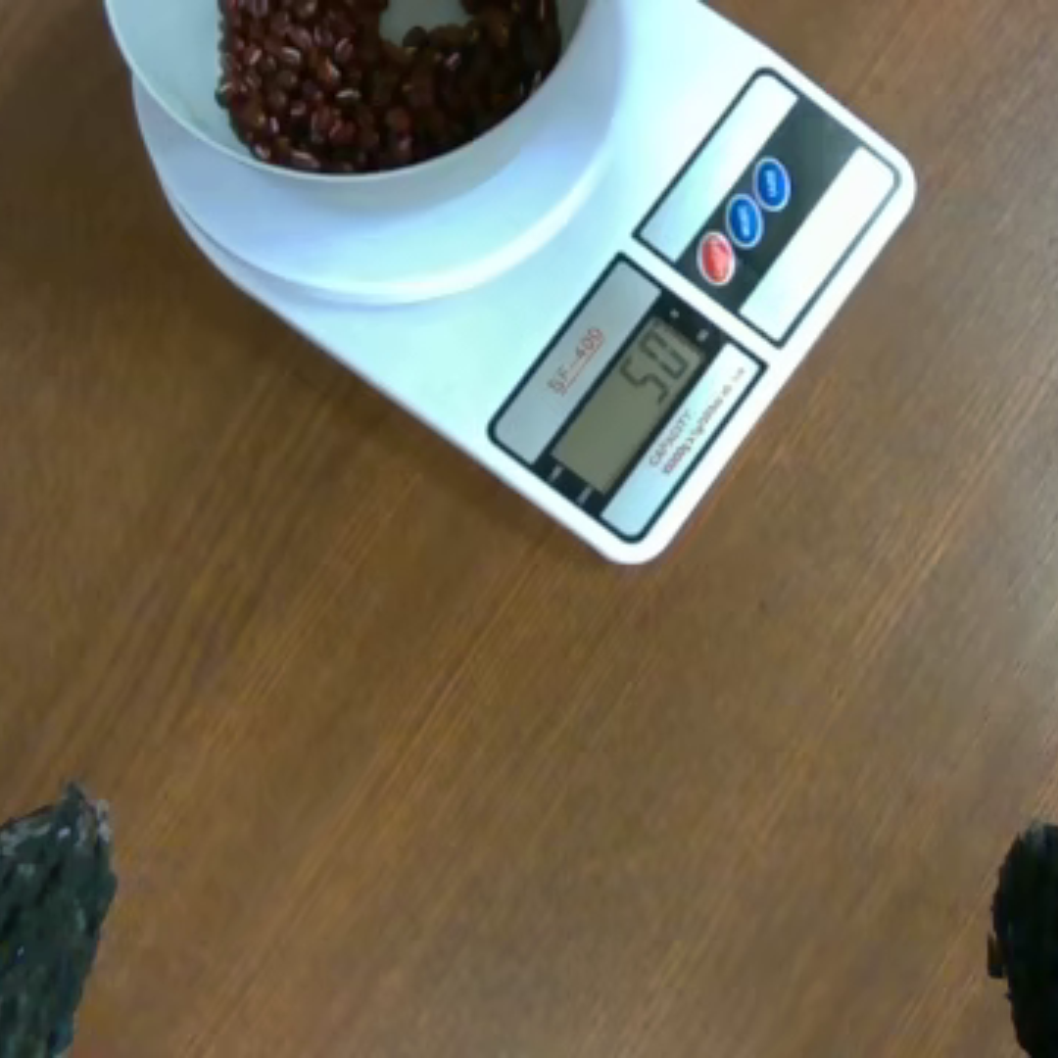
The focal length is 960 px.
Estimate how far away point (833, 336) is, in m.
0.302
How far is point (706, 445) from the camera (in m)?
0.283
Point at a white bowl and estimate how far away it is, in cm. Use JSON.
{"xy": [177, 57], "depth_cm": 24.8}
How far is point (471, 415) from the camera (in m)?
0.278
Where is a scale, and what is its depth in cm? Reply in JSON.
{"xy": [583, 289], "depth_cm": 28.1}
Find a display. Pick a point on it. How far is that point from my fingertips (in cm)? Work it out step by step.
Where the fingertips would meet: at (559, 869), depth ≈ 9.5 cm
Display: at (656, 371), depth ≈ 28.3 cm
Ahead = object depth - fingertip depth = 28.3 - 9.5 = 18.8 cm
Right of the fingertips ≈ 2.7 cm
Down from the fingertips ≈ -8.1 cm
Total distance = √(ahead² + right² + down²) = √(18.8² + 2.7² + (-8.1)²) = 20.6 cm
